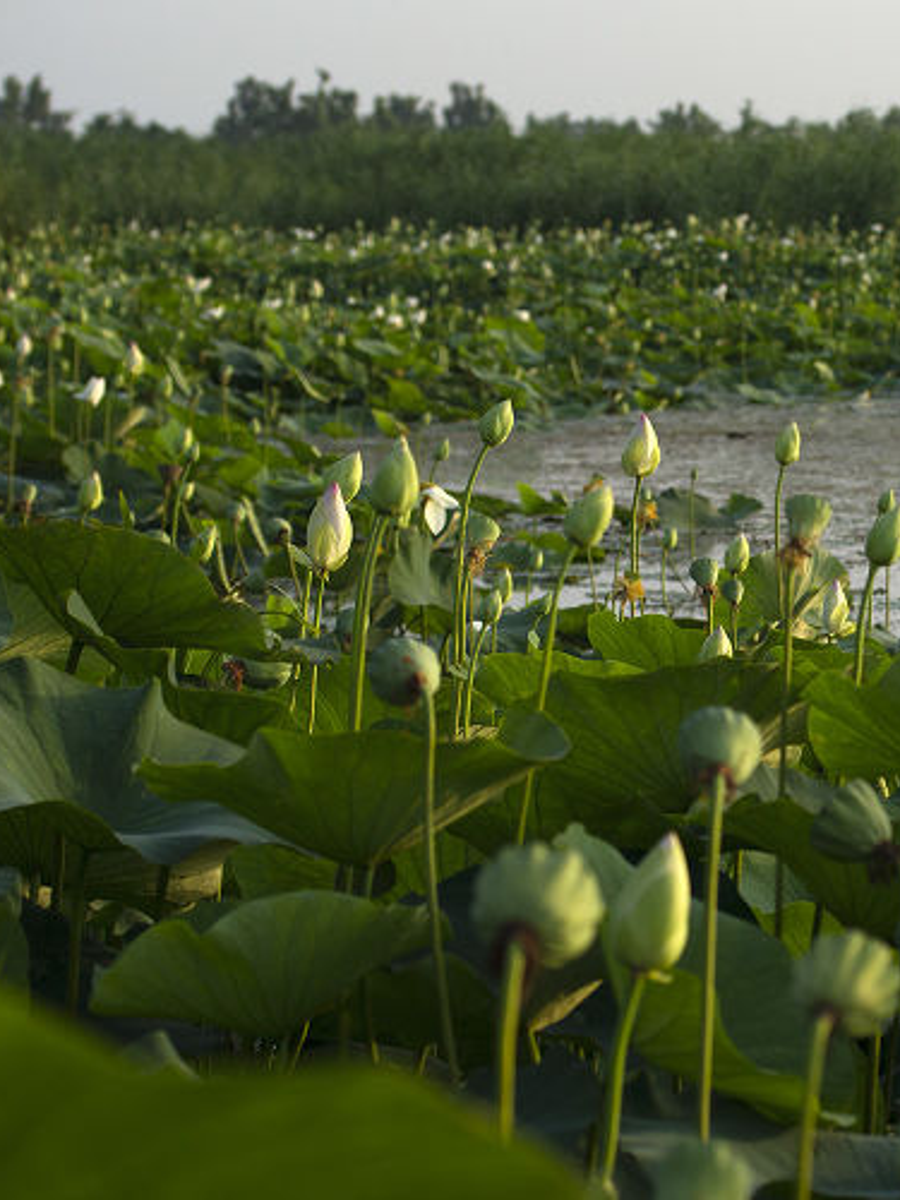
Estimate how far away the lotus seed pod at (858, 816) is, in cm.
412.6
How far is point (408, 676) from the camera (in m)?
4.135
